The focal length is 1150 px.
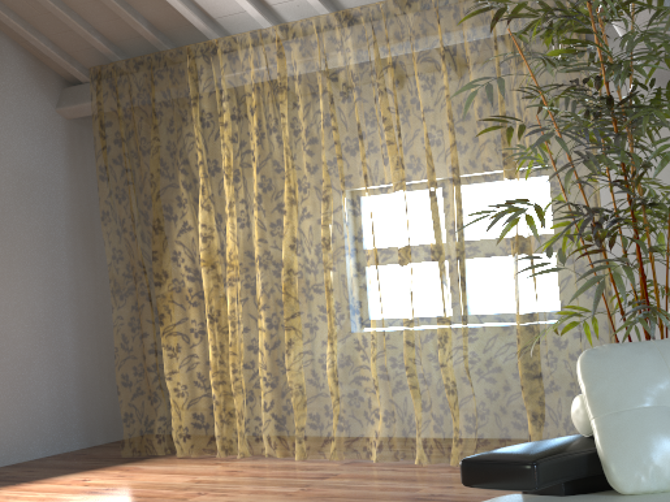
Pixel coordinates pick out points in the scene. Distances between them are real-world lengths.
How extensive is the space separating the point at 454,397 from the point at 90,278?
12549 millimetres

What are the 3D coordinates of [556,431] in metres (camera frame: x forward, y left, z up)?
(13.10, -2.50, -2.03)

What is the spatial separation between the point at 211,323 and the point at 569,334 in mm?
13350

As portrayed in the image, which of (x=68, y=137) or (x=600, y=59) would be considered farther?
(x=68, y=137)

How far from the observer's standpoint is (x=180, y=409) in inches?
1007

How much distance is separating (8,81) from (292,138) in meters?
8.73

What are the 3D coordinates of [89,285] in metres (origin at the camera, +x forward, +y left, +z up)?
(8.28, 1.74, -0.24)

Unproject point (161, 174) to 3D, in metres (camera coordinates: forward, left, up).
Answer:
(17.87, 2.67, 1.18)

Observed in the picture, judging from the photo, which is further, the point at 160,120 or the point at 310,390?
the point at 160,120

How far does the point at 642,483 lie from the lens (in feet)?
10.4

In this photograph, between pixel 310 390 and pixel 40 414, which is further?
pixel 310 390

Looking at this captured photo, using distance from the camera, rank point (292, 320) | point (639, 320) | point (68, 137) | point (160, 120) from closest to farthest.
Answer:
point (639, 320), point (68, 137), point (160, 120), point (292, 320)

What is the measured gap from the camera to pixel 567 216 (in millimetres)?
4378

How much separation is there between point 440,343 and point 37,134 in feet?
42.9

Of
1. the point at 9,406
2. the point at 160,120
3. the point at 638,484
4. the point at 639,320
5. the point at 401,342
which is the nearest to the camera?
the point at 638,484

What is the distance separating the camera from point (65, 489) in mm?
6449

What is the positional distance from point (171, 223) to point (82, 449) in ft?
31.3

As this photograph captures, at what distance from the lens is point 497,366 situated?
552 inches

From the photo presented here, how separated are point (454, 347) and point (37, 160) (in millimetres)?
7331

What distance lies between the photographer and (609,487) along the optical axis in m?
3.40

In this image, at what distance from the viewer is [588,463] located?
10.8 ft

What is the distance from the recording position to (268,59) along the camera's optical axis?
1569 centimetres

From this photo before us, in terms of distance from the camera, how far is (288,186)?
23943 mm
